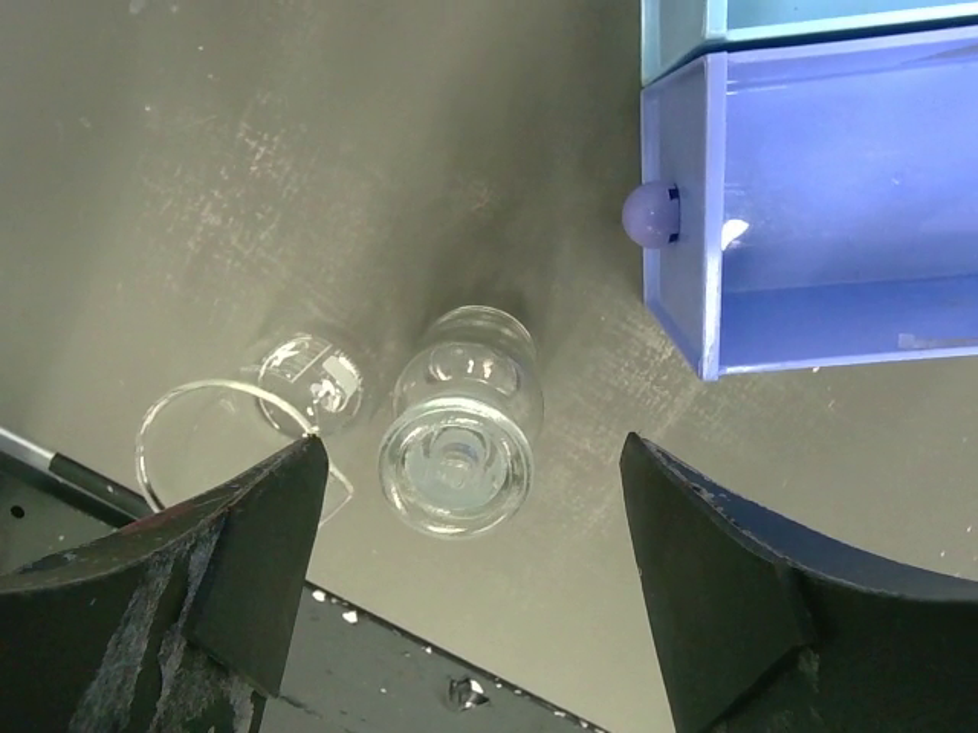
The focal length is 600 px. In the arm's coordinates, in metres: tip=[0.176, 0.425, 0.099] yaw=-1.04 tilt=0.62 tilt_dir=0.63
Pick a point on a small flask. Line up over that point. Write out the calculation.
Small flask: at (457, 445)
Where the gripper would land: (473, 452)
Offset right in the picture ~ -0.003 m
Offset up in the picture ~ 0.004 m
Picture right, in the arm's axes = (cos(yaw), sin(yaw)) = (cos(-1.04), sin(-1.04)) = (0.506, -0.862)
Picture up, in the arm's axes = (-sin(yaw), cos(yaw)) = (0.862, 0.506)
Move = offset right * picture right + offset up * picture up = -0.003 * (0.506, -0.862) + 0.004 * (0.862, 0.506) = (0.002, 0.005) m
Goal = tip + move = (0.176, 0.425) + (0.002, 0.005) = (0.178, 0.430) m
Distance to move = sqrt(0.002**2 + 0.005**2) = 0.005 m
Lined up to begin with (within 0.02 m)? 0.005 < 0.02, so yes
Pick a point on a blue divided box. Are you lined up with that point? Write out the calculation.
Blue divided box: at (809, 197)
Where the gripper would land: (473, 452)
Offset right in the picture ~ 0.107 m
Offset up in the picture ~ 0.064 m
Picture right, in the arm's axes = (cos(yaw), sin(yaw)) = (cos(-1.04), sin(-1.04)) = (0.506, -0.862)
Picture up, in the arm's axes = (-sin(yaw), cos(yaw)) = (0.862, 0.506)
Move = offset right * picture right + offset up * picture up = 0.107 * (0.506, -0.862) + 0.064 * (0.862, 0.506) = (0.109, -0.060) m
Goal = tip + move = (0.176, 0.425) + (0.109, -0.060) = (0.285, 0.365) m
Distance to move = sqrt(0.109**2 + (-0.060)**2) = 0.124 m
Lined up (within 0.02 m)? 0.124 >= 0.02, so no
